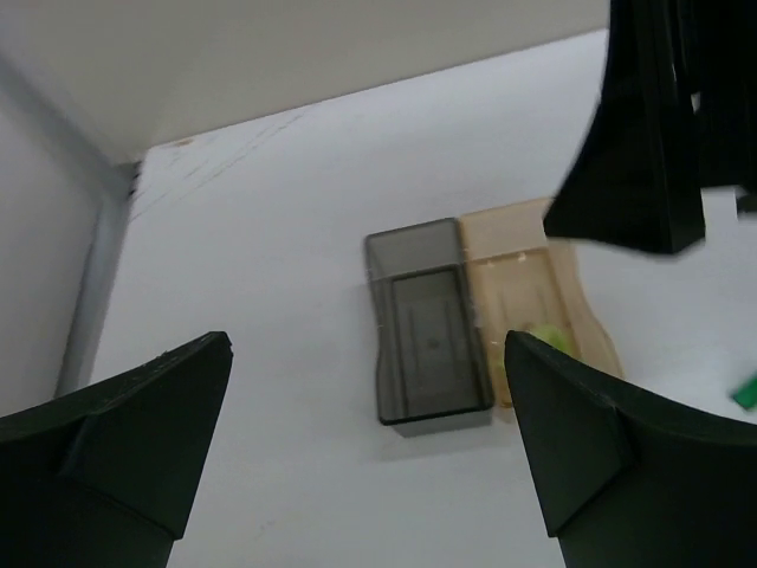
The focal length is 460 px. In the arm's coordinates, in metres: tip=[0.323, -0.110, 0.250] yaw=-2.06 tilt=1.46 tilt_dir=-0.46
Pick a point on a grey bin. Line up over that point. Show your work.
Grey bin: pixel (432, 379)
Where the gripper would land: (446, 478)
Error right in the image ≈ -0.005 m
Error up in the image ≈ 0.078 m
Image right, in the arm's axes = (cos(yaw), sin(yaw)) = (cos(-2.06), sin(-2.06)) = (-0.470, -0.883)
Image up, in the arm's axes = (-sin(yaw), cos(yaw)) = (0.883, -0.470)
Move = error right * image right + error up * image up = -0.005 * (-0.470, -0.883) + 0.078 * (0.883, -0.470) = (0.071, -0.032) m
Goal = tip + move = (0.323, -0.110) + (0.071, -0.032) = (0.394, -0.142) m
Distance to move = sqrt(0.071^2 + (-0.032)^2) = 0.078 m
Lined up already (within 0.02 m)? 0.078 >= 0.02, so no
